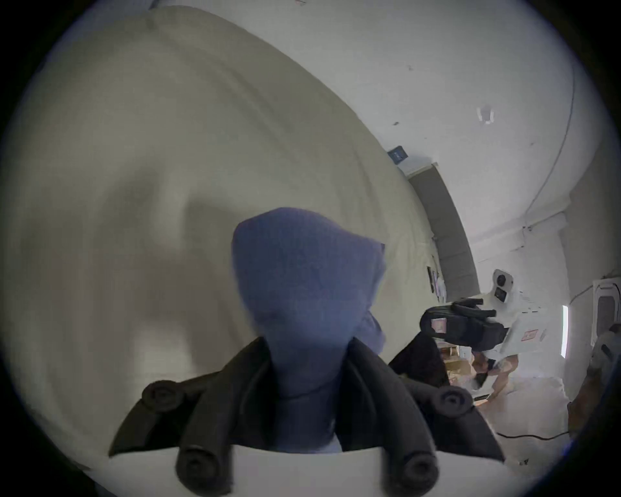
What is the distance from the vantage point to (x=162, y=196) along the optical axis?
0.343 feet

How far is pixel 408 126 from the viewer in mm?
1003

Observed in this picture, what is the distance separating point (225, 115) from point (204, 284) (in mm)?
194

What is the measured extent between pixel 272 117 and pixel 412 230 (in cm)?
77.1

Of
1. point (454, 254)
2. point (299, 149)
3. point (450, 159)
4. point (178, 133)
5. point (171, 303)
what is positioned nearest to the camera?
point (171, 303)

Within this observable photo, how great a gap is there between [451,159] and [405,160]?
517mm

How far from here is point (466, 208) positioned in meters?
2.144

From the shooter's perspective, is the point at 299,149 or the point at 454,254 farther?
the point at 454,254

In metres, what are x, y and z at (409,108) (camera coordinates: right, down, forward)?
(0.651, -0.925, 0.857)

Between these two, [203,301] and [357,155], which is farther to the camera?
[357,155]

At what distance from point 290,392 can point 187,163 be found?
180 mm

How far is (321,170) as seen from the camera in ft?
0.946

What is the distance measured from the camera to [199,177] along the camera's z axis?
0.431ft

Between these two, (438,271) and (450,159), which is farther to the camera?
(450,159)

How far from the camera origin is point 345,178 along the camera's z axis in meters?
0.350

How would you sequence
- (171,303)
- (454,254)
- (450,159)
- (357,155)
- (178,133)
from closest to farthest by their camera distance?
(171,303)
(178,133)
(357,155)
(454,254)
(450,159)

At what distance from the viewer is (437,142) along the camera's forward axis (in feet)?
3.636

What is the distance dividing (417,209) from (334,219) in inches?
44.55

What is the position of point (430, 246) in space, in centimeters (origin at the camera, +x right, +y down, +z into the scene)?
(83.8, -2.0, 110.4)

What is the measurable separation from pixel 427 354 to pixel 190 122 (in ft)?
2.772

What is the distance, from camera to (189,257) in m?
0.112

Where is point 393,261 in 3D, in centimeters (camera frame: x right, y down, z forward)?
(20.8, 3.1, 43.0)

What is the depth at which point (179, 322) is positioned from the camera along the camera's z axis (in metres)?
0.094
